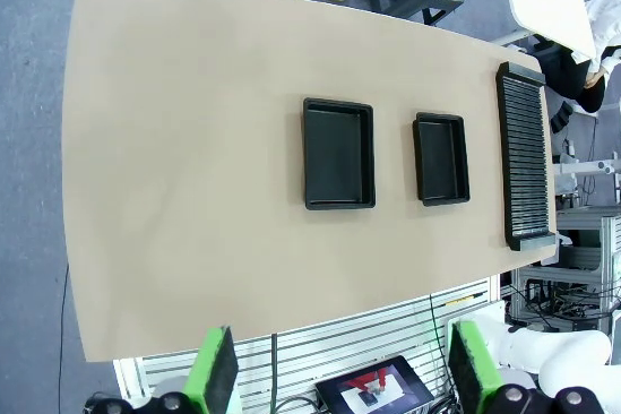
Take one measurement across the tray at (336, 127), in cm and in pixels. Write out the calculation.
True size ≈ 12.6 cm
Edges: (304, 154), (372, 152)
Size in pixels = √((372 − 304)² + (154 − 152)²) = 68 px
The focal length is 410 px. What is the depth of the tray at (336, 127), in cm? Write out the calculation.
Depth = focal length × true size / size in pixels = 410 × 12.6 / 68 = 76.0 cm
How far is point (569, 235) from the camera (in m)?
2.346
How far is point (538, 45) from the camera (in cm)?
244.2
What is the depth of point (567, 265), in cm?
224.3
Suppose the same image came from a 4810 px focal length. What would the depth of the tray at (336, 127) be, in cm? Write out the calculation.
Depth = focal length × true size / size in pixels = 4810 × 12.6 / 68 = 891.3 cm
